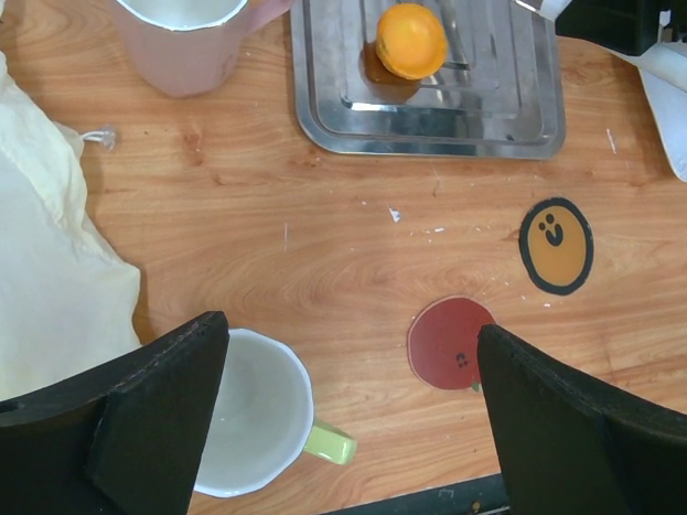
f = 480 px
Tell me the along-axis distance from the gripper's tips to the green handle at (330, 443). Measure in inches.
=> 0.6 in
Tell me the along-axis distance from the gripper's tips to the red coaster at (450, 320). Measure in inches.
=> 5.8 in
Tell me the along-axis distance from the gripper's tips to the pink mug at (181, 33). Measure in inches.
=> 6.9 in
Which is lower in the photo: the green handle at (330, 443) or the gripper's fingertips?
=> the green handle at (330, 443)
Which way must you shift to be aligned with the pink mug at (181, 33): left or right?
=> left
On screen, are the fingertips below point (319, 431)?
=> no
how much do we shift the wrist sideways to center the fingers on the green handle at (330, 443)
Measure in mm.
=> 13 mm to the left
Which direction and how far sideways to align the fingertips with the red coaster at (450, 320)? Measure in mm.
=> 80 mm to the right
